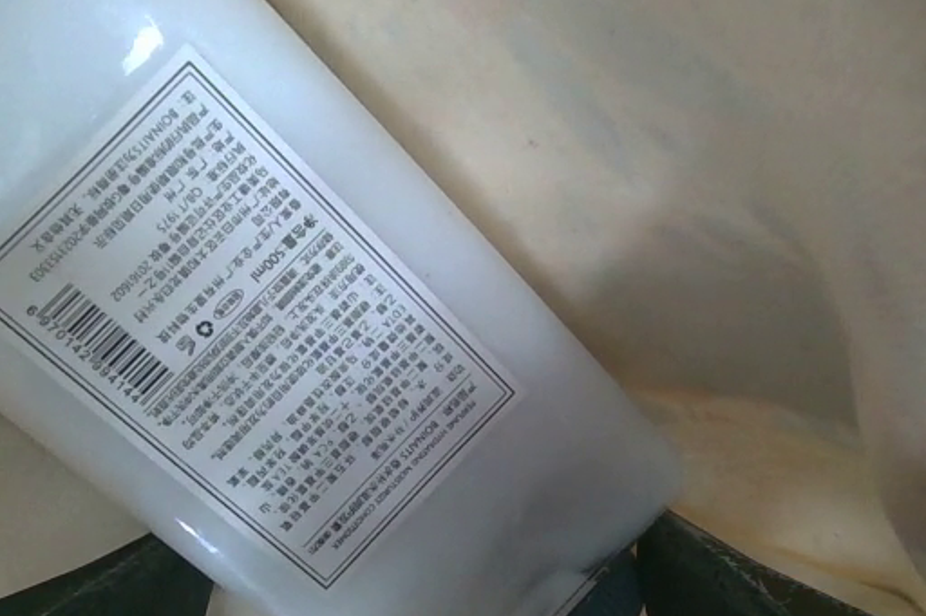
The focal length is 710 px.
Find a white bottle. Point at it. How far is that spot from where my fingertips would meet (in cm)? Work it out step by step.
Where the fingertips would meet: at (425, 525), depth ≈ 14.8 cm
White bottle: at (152, 230), depth ≈ 9.9 cm
Ahead = object depth - fingertip depth = 9.9 - 14.8 = -4.9 cm
Right of the fingertips ≈ -3.6 cm
Down from the fingertips ≈ -5.0 cm
Straight-line distance = √(ahead² + right² + down²) = √((-4.9)² + (-3.6)² + (-5.0)²) = 7.9 cm
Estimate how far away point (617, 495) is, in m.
0.123
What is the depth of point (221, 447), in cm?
10.6
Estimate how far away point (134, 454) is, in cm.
10.4
